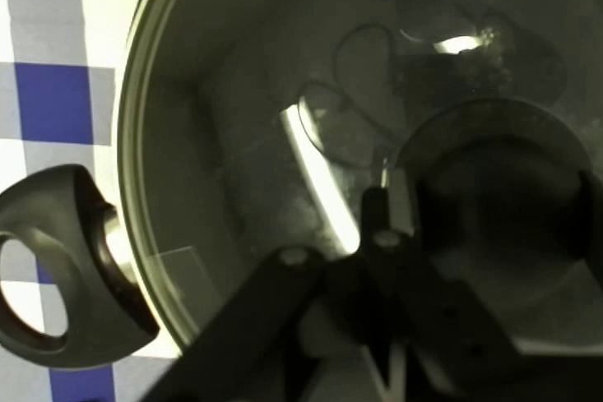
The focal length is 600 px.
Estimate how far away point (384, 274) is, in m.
0.115
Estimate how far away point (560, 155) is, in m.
0.163
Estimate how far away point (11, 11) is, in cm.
31.2
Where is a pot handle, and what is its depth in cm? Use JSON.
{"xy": [51, 211], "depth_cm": 22.7}
